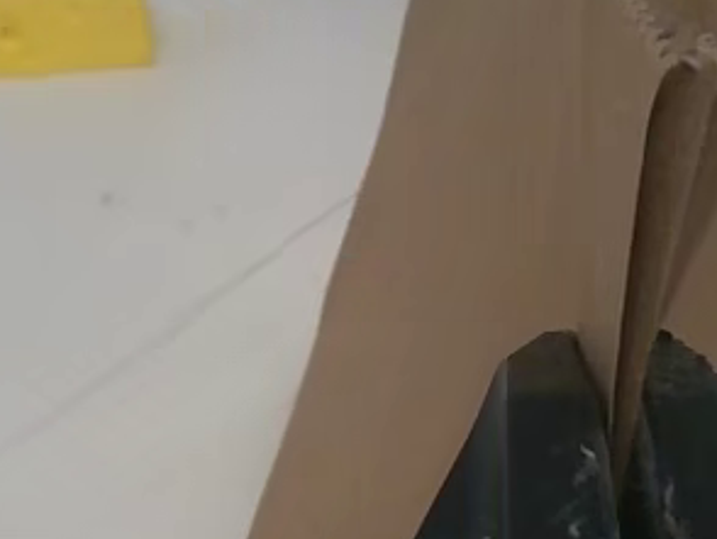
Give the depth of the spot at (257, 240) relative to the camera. 16.9 inches
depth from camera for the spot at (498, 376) 2.9 inches
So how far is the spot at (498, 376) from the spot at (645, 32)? 1.1 inches
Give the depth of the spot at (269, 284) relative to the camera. 15.7 inches
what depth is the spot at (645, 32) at 2.7 inches
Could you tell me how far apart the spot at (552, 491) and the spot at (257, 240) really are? 14.6 inches
